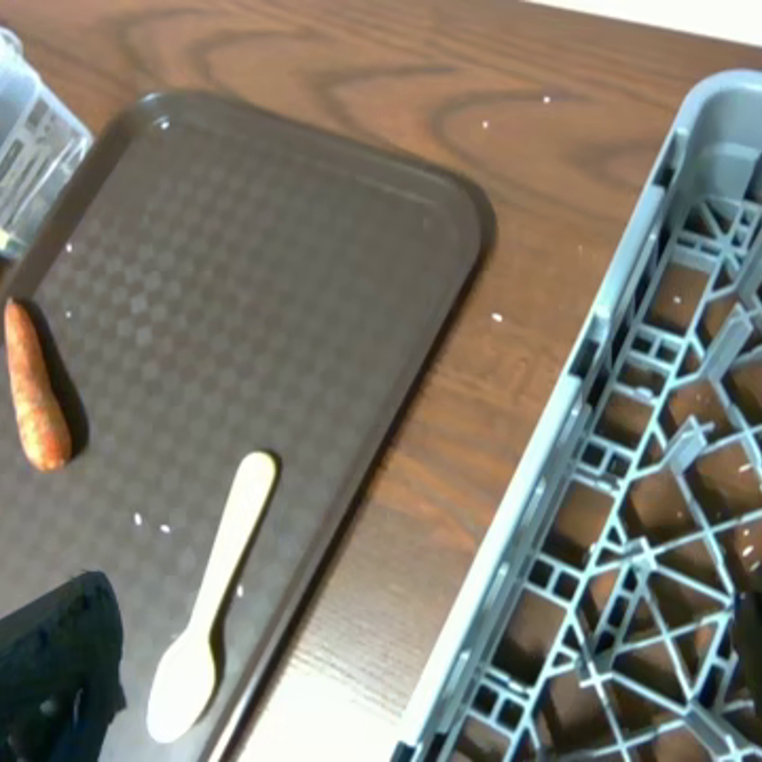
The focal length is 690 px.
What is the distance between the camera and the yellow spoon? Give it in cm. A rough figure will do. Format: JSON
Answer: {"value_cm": 38}
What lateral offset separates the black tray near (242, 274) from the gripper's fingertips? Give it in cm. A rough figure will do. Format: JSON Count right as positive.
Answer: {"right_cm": -12}
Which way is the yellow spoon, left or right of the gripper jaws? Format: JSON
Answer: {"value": "left"}
